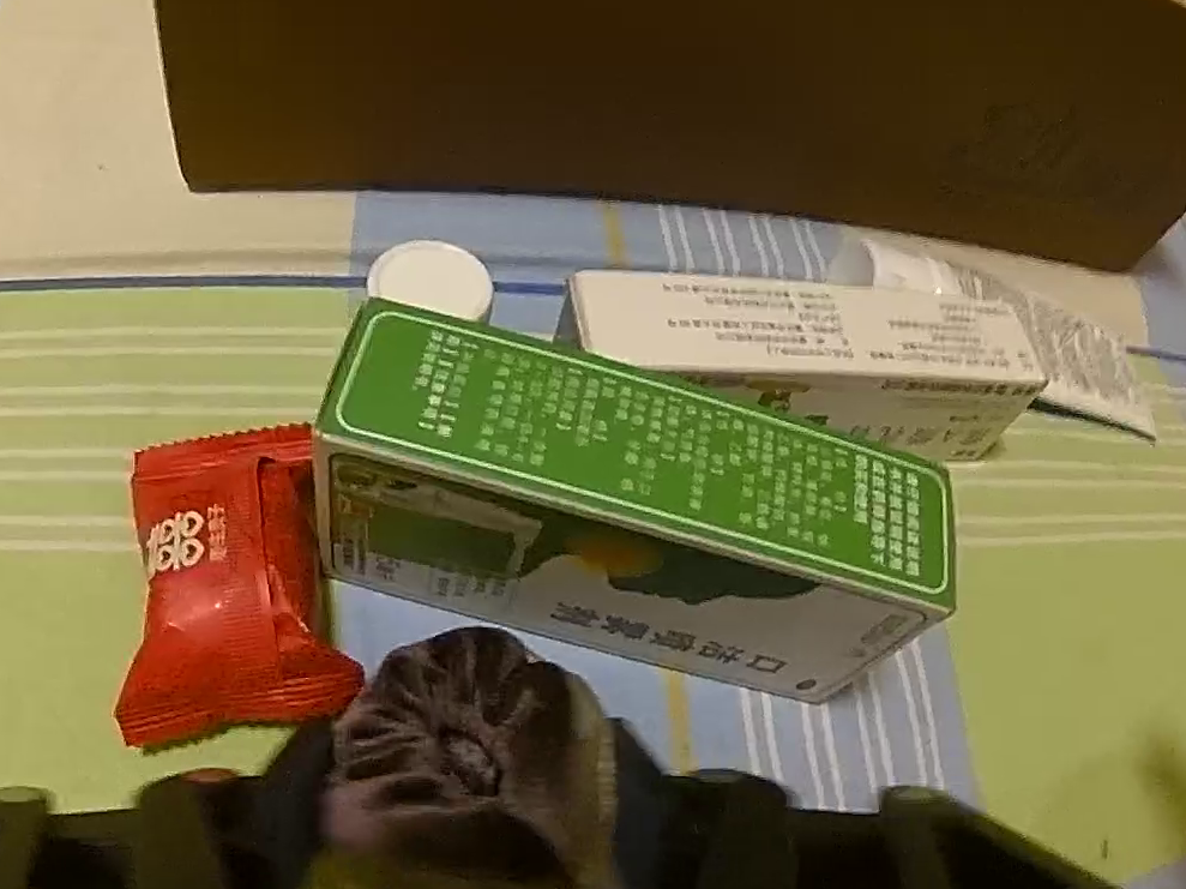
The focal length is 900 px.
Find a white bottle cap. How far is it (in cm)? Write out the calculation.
Pixel: (431, 276)
Edge pixels: (374, 260), (492, 290)
Size in the image = sqrt((492 - 374)^2 + (290 - 260)^2) = 122 px
Real size: about 2.4 cm
Distance from the camera = focal length * real size / size in the image = 900 * 2.4 / 122 = 17.7 cm
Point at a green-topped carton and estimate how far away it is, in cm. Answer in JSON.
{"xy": [518, 481], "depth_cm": 14.2}
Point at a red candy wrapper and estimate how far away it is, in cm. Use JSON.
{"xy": [232, 649], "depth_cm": 15.8}
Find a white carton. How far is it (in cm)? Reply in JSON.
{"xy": [897, 367], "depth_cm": 18.7}
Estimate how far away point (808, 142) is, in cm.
22.0
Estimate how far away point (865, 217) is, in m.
0.250
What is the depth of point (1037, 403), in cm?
23.9
